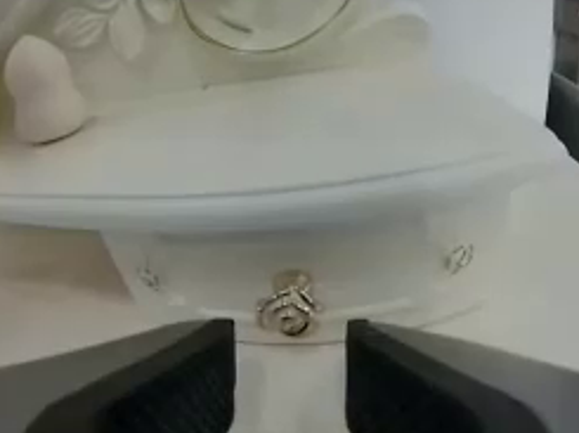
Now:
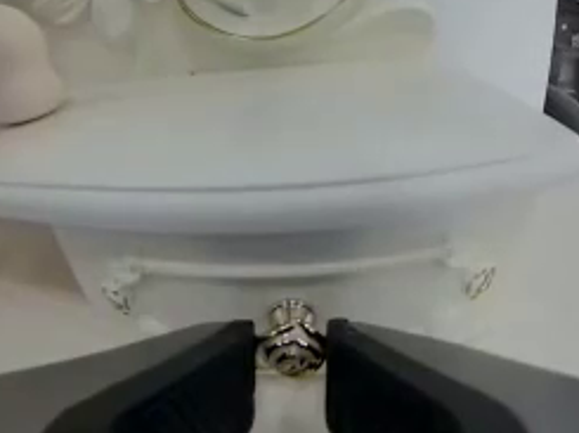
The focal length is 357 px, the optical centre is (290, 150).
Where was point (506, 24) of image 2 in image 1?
[503, 22]
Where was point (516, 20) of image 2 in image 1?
[512, 17]
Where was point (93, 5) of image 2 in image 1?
[110, 29]
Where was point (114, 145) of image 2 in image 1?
[134, 158]
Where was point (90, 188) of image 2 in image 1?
[115, 196]
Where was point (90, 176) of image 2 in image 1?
[115, 186]
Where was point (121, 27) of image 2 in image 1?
[137, 48]
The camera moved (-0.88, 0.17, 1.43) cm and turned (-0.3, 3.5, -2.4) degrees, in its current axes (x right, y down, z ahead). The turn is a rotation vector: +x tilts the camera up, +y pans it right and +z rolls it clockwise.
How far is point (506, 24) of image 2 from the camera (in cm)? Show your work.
Match in image 1: (503, 22)
Lens distortion: too large to triangulate
Estimated depth ≈ 21.7 cm
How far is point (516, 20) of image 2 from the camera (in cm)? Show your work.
Match in image 1: (512, 17)
Lens distortion: too large to triangulate
Estimated depth ≈ 21.6 cm
